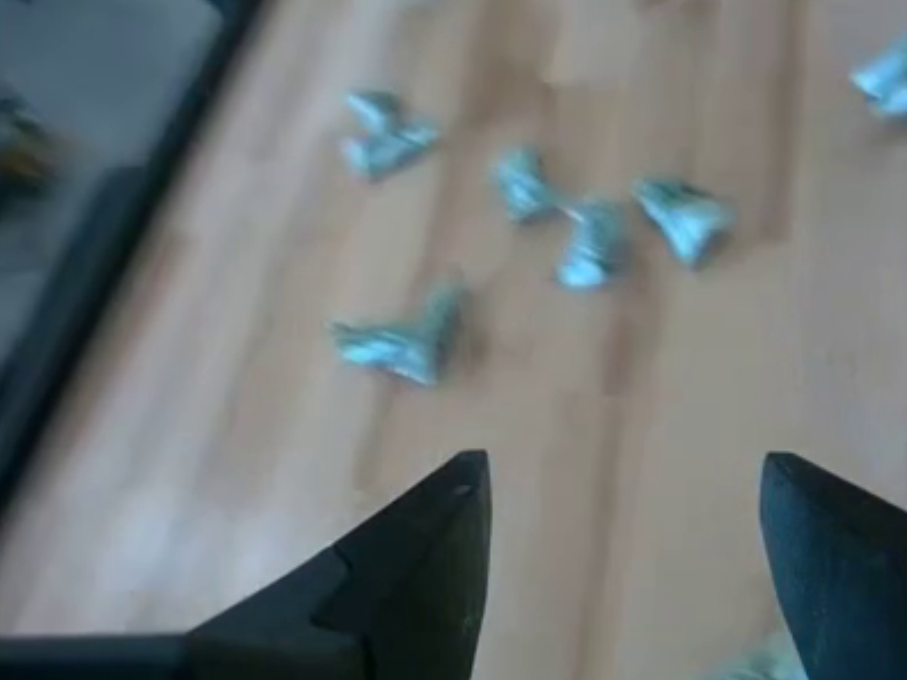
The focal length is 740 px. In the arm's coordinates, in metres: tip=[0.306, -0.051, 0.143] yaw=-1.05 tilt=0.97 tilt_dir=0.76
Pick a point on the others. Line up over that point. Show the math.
Others: at (589, 225)
Going straight down, the gripper lands at: (751, 662)
Offset right in the image ≈ -0.040 m
Offset up in the image ≈ 0.171 m
Image right, in the arm's axes = (cos(yaw), sin(yaw)) = (cos(-1.05), sin(-1.05)) = (0.498, -0.867)
Image up, in the arm's axes = (-sin(yaw), cos(yaw)) = (0.867, 0.498)
Move = offset right × image right + offset up × image up = -0.040 × (0.498, -0.867) + 0.171 × (0.867, 0.498) = (0.128, 0.120) m
Goal = tip + move = (0.306, -0.051) + (0.128, 0.120) = (0.434, 0.069) m
Length of the move = √(0.128² + 0.120²) = 0.175 m
Lined up before the move (within 0.02 m)? 0.175 ≥ 0.02, so no
